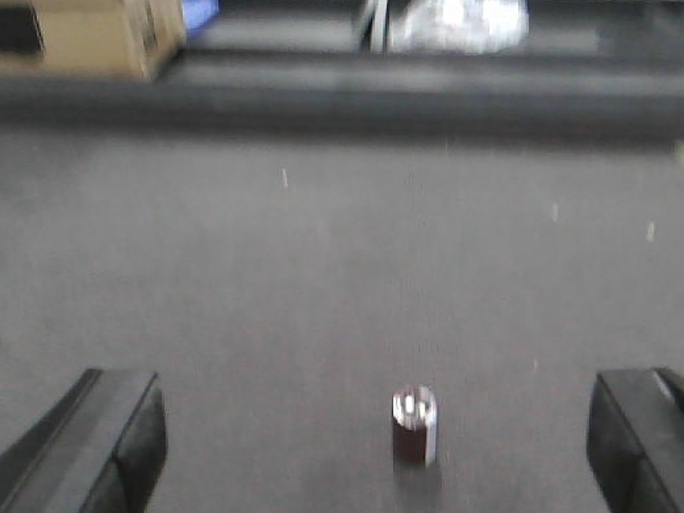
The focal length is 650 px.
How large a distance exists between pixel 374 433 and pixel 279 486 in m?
0.075

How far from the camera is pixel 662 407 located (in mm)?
98

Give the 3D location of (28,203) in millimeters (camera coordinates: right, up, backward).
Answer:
(-341, 59, -728)

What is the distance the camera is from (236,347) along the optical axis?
539mm

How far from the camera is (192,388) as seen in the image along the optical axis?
503mm

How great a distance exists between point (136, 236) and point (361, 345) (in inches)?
10.94

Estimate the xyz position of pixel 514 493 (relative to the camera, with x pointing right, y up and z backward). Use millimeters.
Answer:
(111, -153, -422)

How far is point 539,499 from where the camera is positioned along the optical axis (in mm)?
419

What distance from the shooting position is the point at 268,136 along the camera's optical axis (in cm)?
86.8

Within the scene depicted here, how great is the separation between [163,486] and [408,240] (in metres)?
0.339

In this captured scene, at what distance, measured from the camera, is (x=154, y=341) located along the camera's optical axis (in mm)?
547

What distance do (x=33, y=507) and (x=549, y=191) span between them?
728mm

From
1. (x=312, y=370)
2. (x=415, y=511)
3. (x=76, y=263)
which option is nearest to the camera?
(x=415, y=511)

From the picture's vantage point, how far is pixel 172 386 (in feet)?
1.660

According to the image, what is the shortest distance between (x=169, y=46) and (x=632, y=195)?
0.737 meters

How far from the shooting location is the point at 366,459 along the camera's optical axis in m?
0.446

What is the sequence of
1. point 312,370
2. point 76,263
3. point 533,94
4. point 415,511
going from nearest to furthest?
point 415,511, point 312,370, point 76,263, point 533,94

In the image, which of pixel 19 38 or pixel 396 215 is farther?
pixel 19 38

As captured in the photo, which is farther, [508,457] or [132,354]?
[132,354]

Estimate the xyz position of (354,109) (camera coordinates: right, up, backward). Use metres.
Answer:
(0.016, 0.191, -0.836)

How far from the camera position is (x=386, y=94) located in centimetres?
84.3

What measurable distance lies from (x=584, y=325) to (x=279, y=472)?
0.945 ft

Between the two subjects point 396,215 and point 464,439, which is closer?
point 464,439
